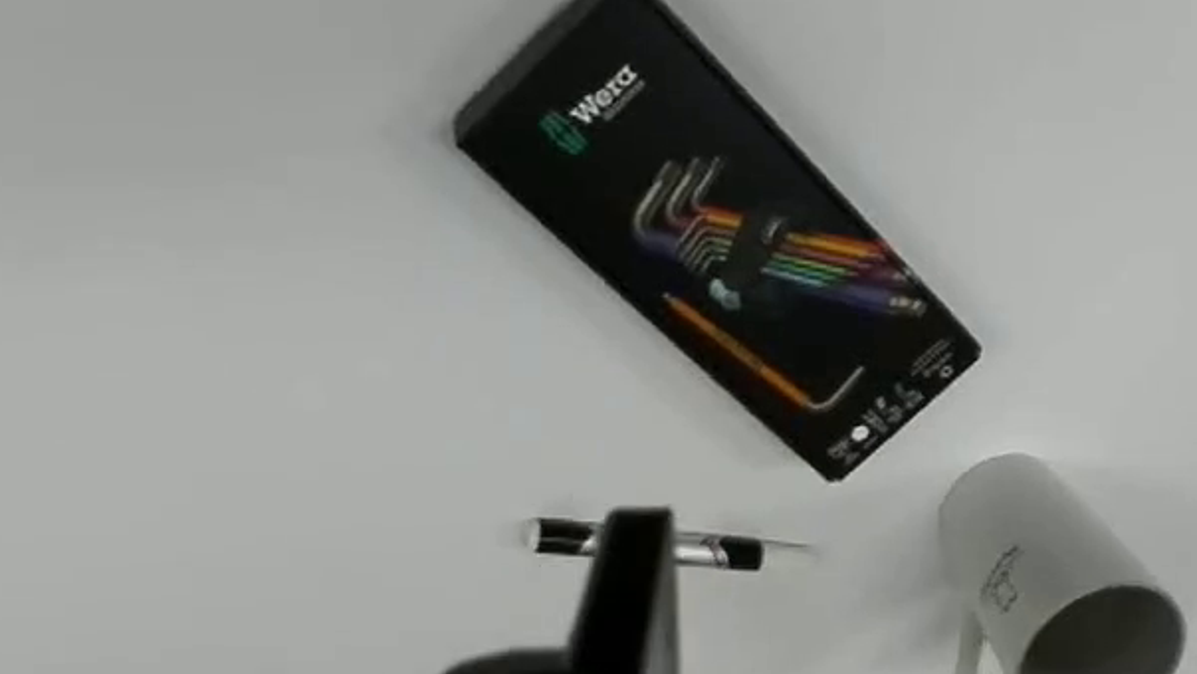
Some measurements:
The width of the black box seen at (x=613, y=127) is 10 cm.
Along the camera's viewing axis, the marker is 70 cm out.
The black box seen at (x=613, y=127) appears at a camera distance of 58 cm.
